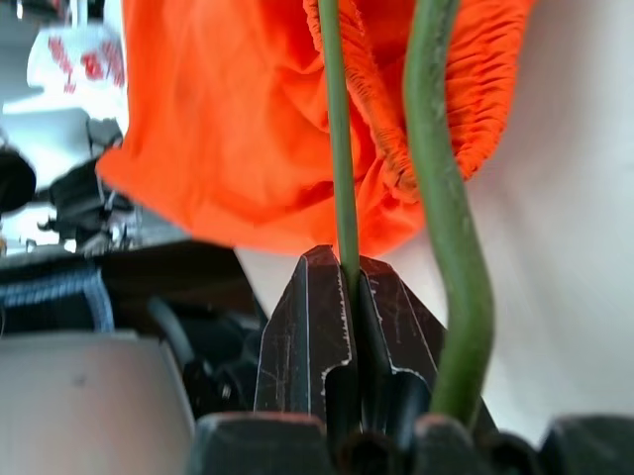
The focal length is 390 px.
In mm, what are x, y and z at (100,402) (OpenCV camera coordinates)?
(-137, 108, 249)

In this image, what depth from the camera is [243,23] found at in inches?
6.81

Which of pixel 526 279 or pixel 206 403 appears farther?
pixel 206 403

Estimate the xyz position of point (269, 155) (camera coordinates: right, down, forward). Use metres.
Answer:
(-0.021, -0.040, 0.190)

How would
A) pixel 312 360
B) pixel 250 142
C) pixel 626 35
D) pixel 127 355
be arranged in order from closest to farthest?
pixel 312 360
pixel 626 35
pixel 250 142
pixel 127 355

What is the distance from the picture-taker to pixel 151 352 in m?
0.296

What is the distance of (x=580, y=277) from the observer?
128 millimetres

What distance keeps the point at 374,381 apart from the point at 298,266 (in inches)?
1.06

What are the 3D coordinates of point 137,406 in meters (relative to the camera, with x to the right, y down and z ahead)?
(-0.117, 0.114, 0.257)

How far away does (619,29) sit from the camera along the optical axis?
112 mm

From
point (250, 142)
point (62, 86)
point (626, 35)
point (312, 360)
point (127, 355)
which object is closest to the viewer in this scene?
point (312, 360)

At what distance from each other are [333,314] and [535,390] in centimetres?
12.2

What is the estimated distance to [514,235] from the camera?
14.5 cm

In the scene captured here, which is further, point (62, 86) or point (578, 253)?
point (62, 86)

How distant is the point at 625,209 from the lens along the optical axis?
116 millimetres

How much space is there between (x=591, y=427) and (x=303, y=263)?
0.050 meters

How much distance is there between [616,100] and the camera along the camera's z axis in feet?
0.373

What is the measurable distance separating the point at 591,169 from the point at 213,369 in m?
0.304

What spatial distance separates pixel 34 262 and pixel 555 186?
0.716m

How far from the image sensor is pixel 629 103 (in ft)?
0.367

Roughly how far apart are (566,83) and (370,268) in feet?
0.327

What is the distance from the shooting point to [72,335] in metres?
0.288

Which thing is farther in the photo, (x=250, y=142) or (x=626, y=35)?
(x=250, y=142)
